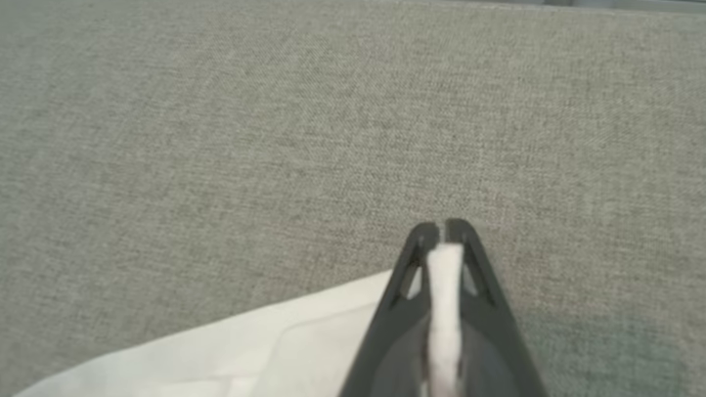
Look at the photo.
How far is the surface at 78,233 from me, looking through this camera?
0.165 m
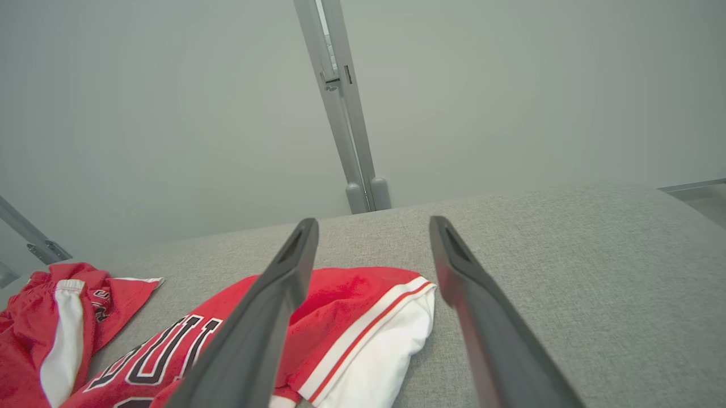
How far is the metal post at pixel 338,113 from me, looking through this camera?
0.601 m
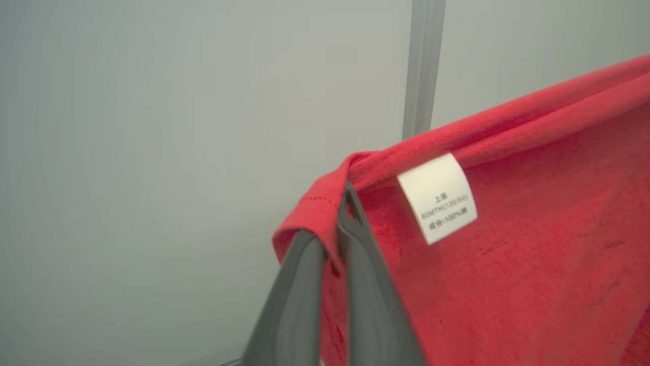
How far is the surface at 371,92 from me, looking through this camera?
0.423 m
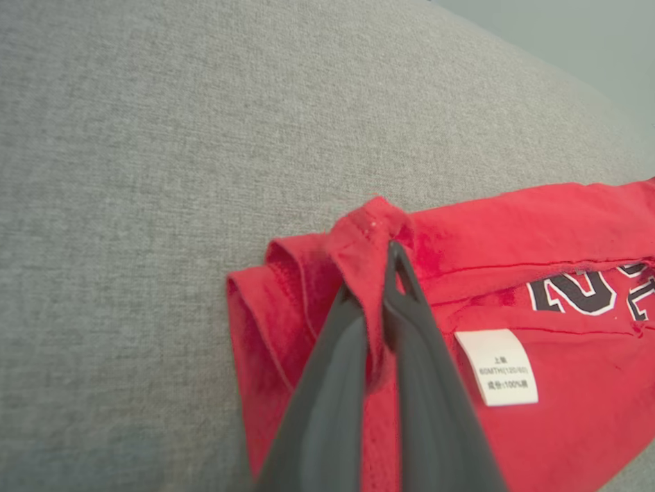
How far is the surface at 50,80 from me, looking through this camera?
0.124 m
